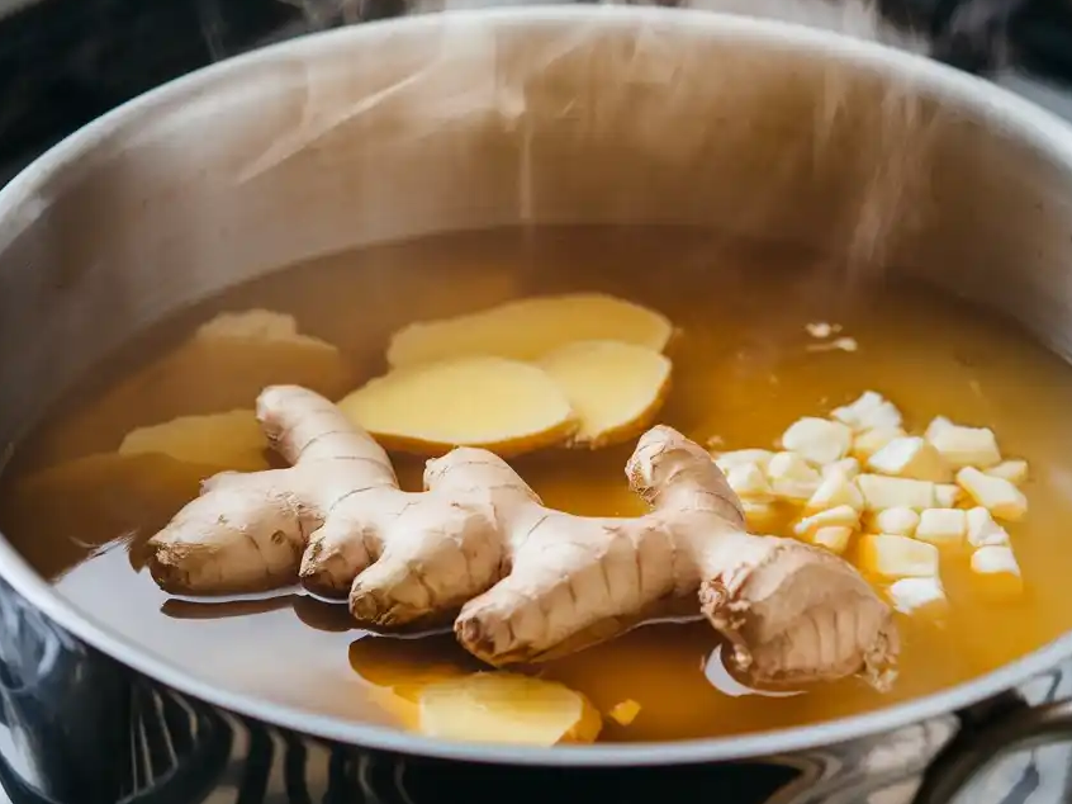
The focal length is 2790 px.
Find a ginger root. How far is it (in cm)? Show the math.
Location: (516, 551)
Edge pixels: (189, 504), (890, 615)
Apparent size = √((890 − 189)² + (615 − 504)²) = 710 px
Physical size ≈ 13.2 cm
Depth = focal length × physical size / apparent size = 2790 × 13.2 / 710 = 51.9 cm
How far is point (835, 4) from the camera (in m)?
0.72
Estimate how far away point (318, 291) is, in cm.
63.7
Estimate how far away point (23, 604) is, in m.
0.46
